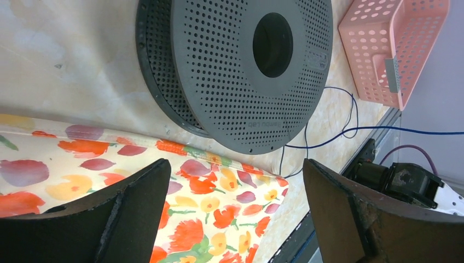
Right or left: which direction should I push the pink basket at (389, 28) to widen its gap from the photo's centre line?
right
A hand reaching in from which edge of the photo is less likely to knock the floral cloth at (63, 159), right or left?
right
